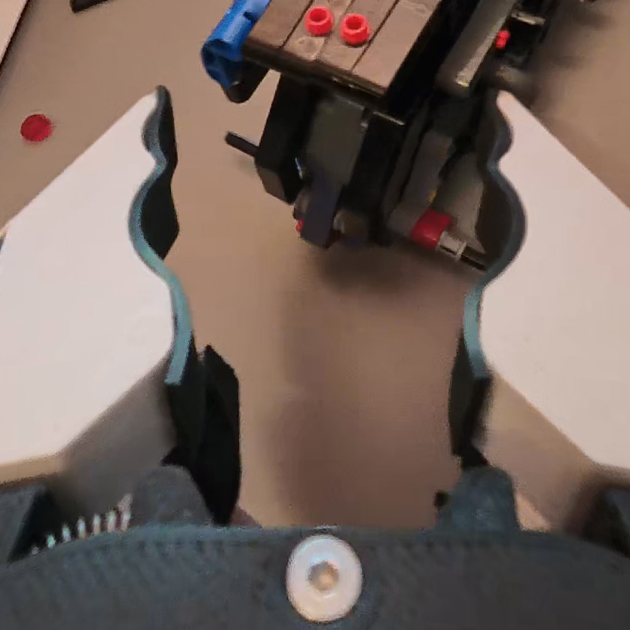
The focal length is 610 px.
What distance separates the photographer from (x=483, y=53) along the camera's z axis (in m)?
0.13

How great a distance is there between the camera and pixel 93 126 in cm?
21.8

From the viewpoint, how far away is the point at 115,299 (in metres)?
0.08

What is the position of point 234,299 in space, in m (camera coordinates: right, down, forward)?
(-0.025, -0.008, 0.197)

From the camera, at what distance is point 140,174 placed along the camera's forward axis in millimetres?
101

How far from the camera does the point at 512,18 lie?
13.6 centimetres

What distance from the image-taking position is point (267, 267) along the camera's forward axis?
19.7cm

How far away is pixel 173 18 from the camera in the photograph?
22.2 cm

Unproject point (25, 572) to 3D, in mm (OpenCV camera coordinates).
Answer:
(-23, 19, 58)

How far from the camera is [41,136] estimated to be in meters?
0.22

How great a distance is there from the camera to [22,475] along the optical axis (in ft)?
0.22
